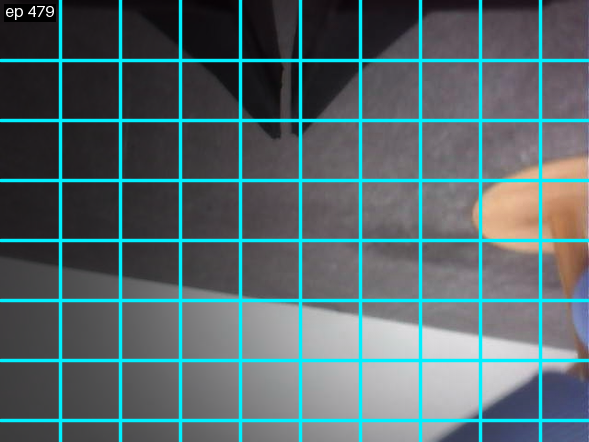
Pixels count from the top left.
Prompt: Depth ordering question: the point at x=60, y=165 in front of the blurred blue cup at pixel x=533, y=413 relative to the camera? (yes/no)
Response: No.

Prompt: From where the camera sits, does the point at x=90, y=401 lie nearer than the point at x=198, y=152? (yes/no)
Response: No.

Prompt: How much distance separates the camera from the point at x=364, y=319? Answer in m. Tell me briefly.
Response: Roughly 0.742 m.

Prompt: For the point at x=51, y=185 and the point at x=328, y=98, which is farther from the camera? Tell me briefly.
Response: The point at x=51, y=185 is more distant.

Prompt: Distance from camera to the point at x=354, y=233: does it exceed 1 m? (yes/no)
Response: No.

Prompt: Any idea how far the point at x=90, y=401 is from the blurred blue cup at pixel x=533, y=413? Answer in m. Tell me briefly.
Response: It's about 0.576 m.

